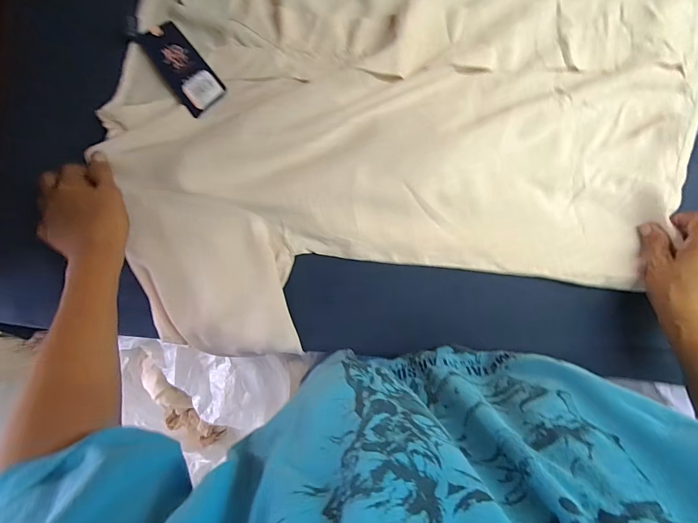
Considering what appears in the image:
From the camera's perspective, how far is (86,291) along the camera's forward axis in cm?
32.0

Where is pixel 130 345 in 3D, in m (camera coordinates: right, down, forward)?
(-0.505, 0.194, 0.839)

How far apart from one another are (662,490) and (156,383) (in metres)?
1.022

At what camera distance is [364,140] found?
392mm

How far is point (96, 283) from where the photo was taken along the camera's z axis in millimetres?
329

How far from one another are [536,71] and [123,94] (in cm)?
47.2

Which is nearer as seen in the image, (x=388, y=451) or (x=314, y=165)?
(x=388, y=451)

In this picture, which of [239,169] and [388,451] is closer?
[388,451]

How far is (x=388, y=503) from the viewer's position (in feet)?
0.531

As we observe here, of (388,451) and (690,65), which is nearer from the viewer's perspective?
(388,451)

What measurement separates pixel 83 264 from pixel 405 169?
32.3 centimetres

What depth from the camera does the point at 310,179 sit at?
38.6 centimetres

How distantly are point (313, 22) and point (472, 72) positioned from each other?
19.0 centimetres

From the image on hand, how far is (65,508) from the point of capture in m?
0.182

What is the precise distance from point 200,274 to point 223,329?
65mm

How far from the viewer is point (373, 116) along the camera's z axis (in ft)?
1.306

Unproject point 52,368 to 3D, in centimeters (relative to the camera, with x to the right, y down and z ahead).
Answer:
(-22.4, 8.1, 27.4)

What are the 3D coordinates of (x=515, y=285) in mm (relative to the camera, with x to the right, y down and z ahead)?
(188, 27, 410)

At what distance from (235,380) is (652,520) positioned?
0.732m

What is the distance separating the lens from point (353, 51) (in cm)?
41.4

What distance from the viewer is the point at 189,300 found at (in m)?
0.388
